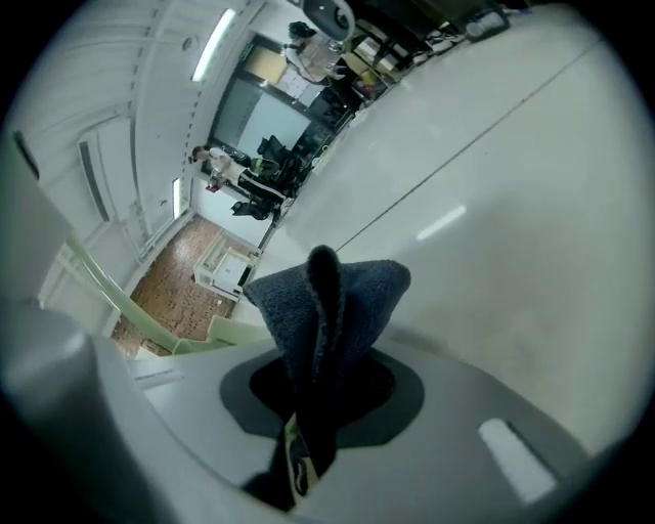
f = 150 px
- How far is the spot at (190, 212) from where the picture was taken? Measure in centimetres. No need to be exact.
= 376
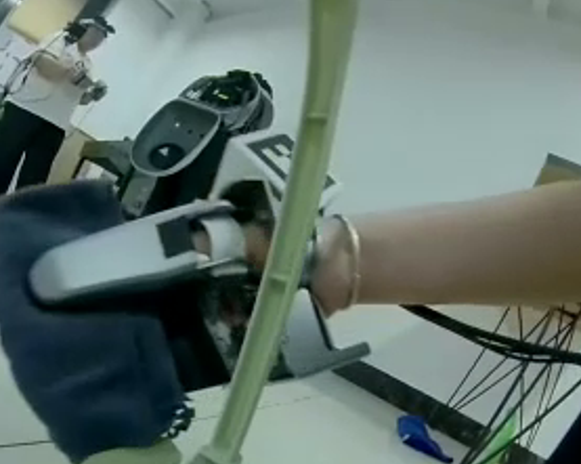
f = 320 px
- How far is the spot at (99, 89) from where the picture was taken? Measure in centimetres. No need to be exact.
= 187
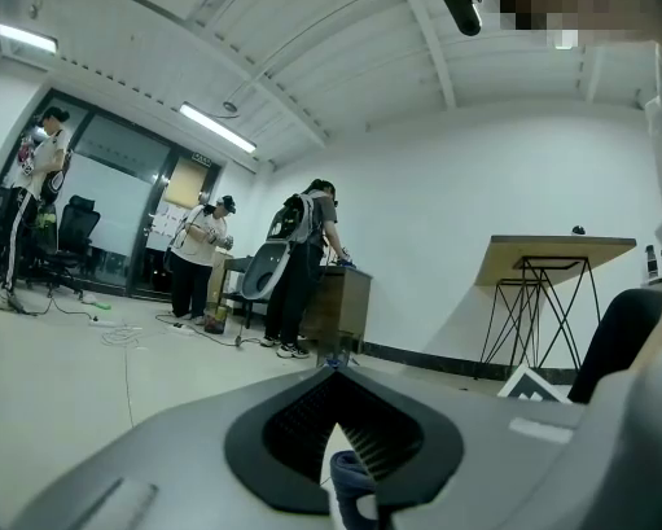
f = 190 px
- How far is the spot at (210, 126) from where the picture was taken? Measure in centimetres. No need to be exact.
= 207
